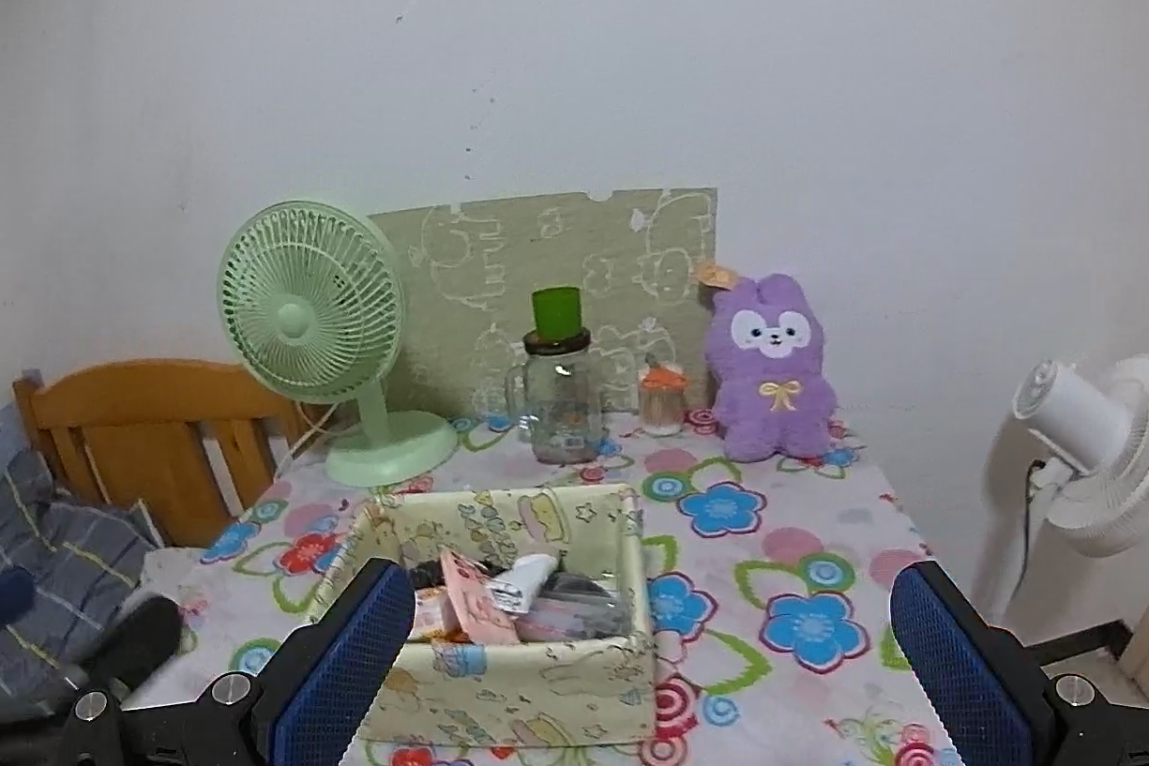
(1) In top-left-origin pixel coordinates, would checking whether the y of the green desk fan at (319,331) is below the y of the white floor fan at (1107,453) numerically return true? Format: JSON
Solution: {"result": "yes"}
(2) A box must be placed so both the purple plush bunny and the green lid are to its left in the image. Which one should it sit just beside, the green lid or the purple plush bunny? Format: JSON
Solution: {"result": "the purple plush bunny"}
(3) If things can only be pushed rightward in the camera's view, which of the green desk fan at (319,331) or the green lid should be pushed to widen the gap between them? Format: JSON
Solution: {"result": "the green lid"}
